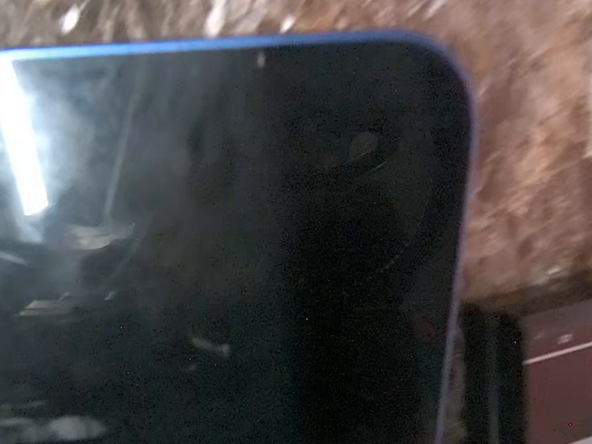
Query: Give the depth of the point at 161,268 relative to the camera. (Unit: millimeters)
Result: 64 millimeters
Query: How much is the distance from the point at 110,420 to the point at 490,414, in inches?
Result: 6.0 inches
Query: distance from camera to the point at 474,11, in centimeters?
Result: 19.1 centimeters
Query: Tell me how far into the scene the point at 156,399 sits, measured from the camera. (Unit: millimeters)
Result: 68 millimeters
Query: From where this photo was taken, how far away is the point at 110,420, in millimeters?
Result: 67 millimeters
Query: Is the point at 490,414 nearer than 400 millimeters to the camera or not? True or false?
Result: true
